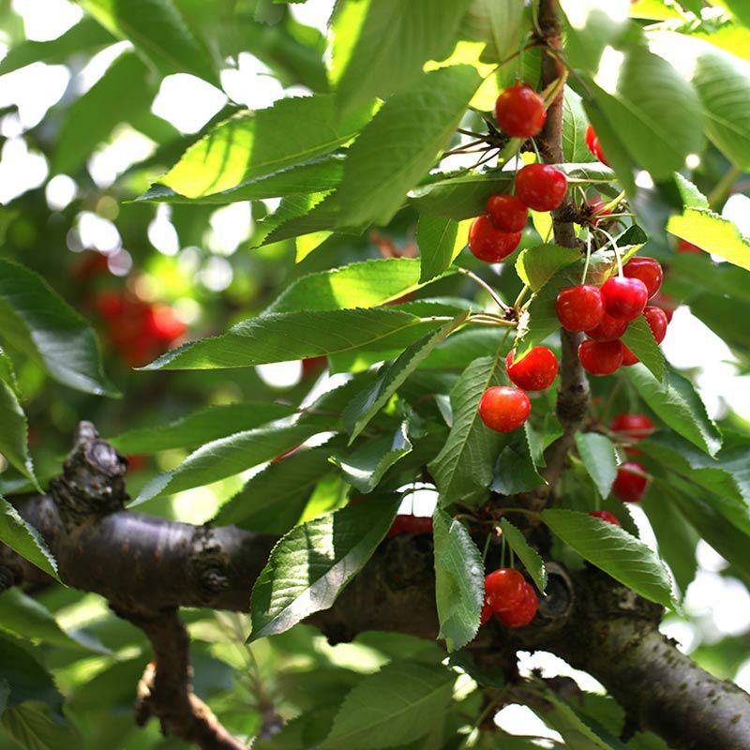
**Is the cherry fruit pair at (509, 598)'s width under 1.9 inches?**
yes

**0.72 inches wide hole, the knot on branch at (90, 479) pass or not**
no

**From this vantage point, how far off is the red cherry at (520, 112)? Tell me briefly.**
Looks like 21.8 inches.

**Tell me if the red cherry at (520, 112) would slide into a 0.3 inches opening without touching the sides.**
no

